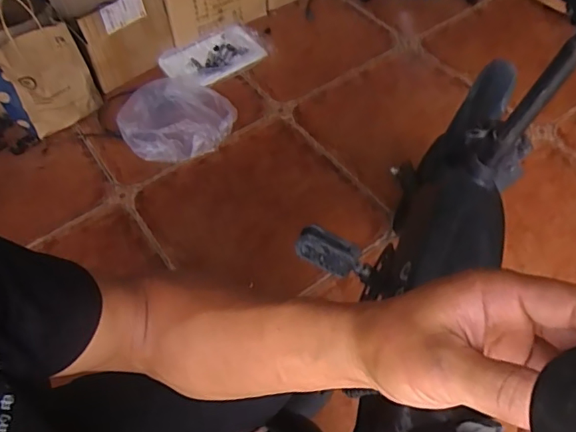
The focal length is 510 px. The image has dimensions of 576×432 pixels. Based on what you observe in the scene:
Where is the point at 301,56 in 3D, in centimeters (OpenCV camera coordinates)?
(3.8, -47.8, 149.9)

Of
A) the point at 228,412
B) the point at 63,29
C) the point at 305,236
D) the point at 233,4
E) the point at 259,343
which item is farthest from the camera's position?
the point at 233,4

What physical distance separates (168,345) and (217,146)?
0.993 meters

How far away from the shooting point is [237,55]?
1494 mm

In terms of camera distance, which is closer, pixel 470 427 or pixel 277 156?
pixel 470 427

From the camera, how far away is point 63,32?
3.950 ft

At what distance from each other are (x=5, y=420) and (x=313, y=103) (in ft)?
4.078

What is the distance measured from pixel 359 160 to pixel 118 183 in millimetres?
631

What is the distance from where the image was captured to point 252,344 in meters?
0.327

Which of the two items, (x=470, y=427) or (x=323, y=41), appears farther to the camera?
(x=323, y=41)

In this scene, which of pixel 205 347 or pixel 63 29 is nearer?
pixel 205 347

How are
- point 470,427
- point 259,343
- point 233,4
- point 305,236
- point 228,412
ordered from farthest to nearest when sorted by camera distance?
point 233,4
point 305,236
point 228,412
point 470,427
point 259,343

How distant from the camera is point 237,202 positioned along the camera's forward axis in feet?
4.127

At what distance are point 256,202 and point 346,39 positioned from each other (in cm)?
63.4

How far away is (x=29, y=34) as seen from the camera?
116.7 cm

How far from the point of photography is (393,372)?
240mm

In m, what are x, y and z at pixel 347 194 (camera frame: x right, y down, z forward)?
(0.147, -0.053, 1.252)

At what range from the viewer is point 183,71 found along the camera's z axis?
1469 millimetres

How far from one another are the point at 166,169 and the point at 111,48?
39.2 cm

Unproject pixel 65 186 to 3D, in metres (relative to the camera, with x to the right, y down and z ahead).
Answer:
(-0.564, -0.075, 1.258)

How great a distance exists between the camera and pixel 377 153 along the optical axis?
4.475 feet

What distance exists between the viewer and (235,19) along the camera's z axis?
1606 mm

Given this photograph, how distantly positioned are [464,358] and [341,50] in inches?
55.10
